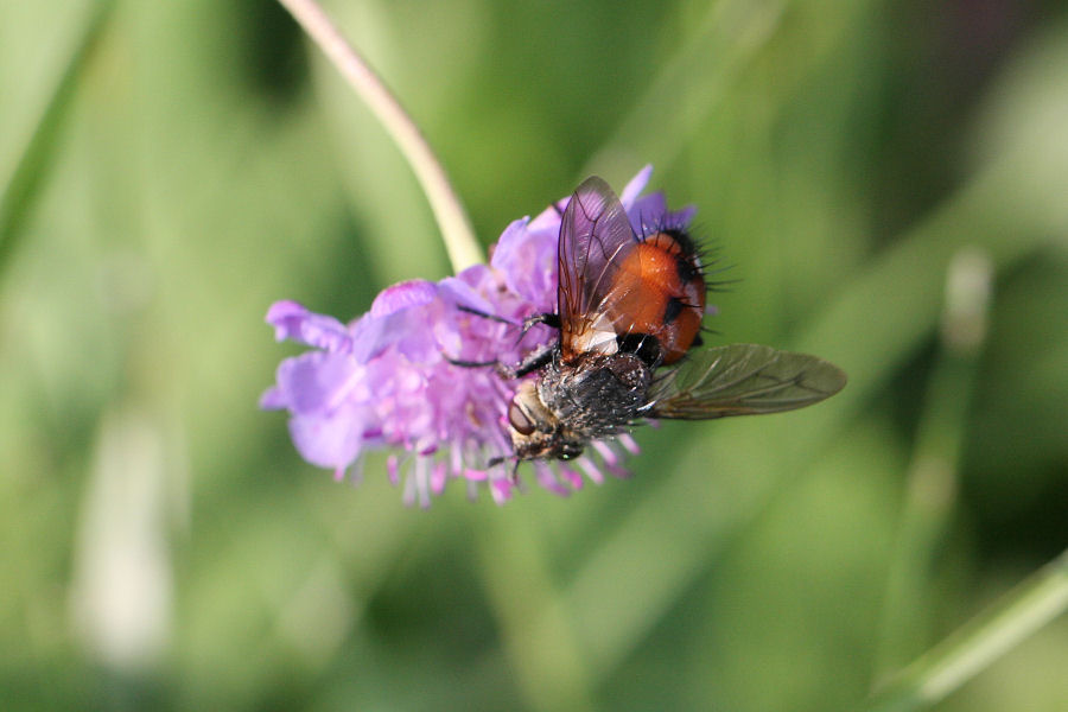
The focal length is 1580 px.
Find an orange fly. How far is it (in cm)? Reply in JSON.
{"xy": [639, 341], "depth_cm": 7.5}
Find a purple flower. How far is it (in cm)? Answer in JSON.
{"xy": [420, 373], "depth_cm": 7.6}
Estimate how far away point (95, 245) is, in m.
0.105
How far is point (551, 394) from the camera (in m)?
0.075
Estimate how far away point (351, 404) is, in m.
0.076
